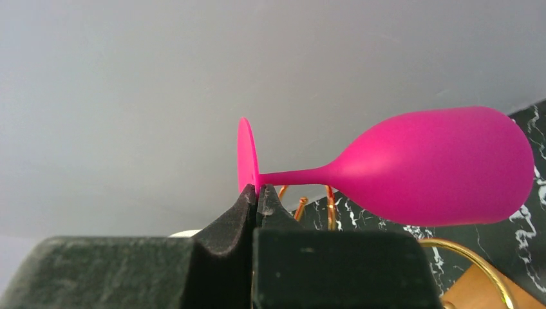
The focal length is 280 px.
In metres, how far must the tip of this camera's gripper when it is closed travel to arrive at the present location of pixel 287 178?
0.03

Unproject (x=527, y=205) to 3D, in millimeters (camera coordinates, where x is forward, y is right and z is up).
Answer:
(367, 337, -63)

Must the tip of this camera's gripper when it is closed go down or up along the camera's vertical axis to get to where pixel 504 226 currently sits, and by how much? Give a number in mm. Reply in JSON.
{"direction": "down", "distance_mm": 77}

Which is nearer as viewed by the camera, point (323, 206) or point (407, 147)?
point (407, 147)

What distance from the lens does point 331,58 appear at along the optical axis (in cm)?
35.2

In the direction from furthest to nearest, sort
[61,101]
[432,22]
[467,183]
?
[61,101] > [432,22] > [467,183]

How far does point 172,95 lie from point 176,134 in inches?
3.51

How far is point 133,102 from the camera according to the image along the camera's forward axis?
0.41 metres

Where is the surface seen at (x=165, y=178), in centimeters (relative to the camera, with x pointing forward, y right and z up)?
(58.6, -22.6, -4.5)

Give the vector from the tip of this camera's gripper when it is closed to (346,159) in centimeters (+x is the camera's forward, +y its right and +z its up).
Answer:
(2.6, 5.4, 1.6)

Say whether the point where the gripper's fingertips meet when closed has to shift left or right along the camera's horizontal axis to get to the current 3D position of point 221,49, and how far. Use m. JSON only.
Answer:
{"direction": "left", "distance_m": 0.056}

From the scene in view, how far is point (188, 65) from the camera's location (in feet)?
1.18

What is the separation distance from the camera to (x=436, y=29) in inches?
12.56

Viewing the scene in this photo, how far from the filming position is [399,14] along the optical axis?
0.30m

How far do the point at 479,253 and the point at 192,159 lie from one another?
0.48 m

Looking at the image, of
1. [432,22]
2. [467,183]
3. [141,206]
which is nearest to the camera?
[467,183]

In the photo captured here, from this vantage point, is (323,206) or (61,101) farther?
(323,206)

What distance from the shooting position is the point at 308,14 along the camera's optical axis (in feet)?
1.00

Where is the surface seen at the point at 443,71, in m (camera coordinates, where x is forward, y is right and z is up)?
(0.366, 0.226, 0.114)

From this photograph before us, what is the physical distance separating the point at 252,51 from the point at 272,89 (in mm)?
64

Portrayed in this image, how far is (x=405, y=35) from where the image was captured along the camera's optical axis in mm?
326

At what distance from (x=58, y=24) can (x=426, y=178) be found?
1.326 feet

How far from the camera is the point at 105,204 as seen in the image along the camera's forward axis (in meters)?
0.68

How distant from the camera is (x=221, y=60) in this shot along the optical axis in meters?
0.35

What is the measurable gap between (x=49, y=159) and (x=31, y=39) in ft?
0.89

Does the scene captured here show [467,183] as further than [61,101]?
No

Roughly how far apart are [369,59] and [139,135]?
1.246 ft
